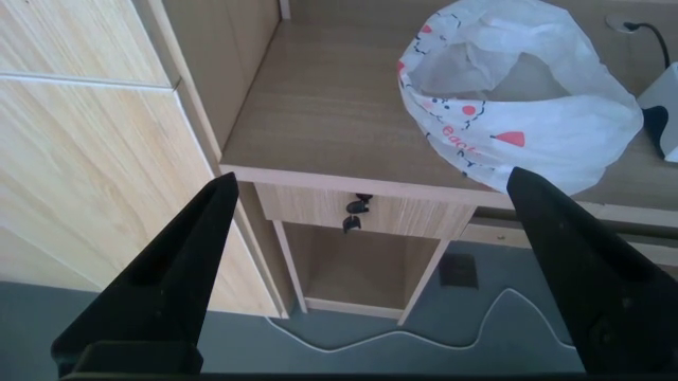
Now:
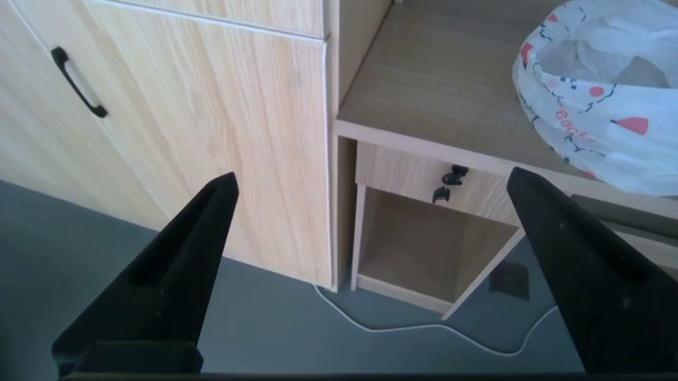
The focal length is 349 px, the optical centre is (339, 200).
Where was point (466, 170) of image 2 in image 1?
[370, 197]
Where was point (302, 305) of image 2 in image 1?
[254, 339]
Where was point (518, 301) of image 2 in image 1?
[469, 291]
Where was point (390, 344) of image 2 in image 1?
[350, 362]
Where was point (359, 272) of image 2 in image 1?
[305, 296]
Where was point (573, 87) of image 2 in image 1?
[446, 107]
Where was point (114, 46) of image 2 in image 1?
out of view
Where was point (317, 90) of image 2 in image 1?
[186, 139]
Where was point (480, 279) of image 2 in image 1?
[421, 287]
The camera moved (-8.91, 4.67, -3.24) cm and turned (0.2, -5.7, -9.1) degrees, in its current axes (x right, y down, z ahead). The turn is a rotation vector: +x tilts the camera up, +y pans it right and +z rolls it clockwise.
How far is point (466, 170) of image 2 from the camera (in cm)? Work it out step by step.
Match in image 1: (370, 197)
Lens distortion: small
Corrected for the turn = (370, 197) rotated by (-0.2, 5.7, 9.1) degrees = (405, 206)
Disparity in x = 405 - 466 = -61 px
Pixels from centre = 405 - 339 = 66 px
Depth = (focal length × move right - pixels from centre × move ahead) / disparity = (349 × (-8.91) - 66 × (-3.24)) / (-61) = (-3109.59 - (-213.84)) / (-61) = -2895.75 / (-61) = 47.5 cm
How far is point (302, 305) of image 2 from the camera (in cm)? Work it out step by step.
Match in image 1: (254, 339)
Lens distortion: small
Corrected for the turn = (254, 339) rotated by (-0.2, 5.7, 9.1) degrees = (269, 325)
Disparity in x = 269 - 302 = -33 px
Pixels from centre = 269 - 339 = -70 px
Depth = (focal length × move right - pixels from centre × move ahead) / disparity = (349 × (-8.91) - (-70) × (-3.24)) / (-33) = (-3109.59 - 226.8) / (-33) = -3336.39 / (-33) = 101.1 cm
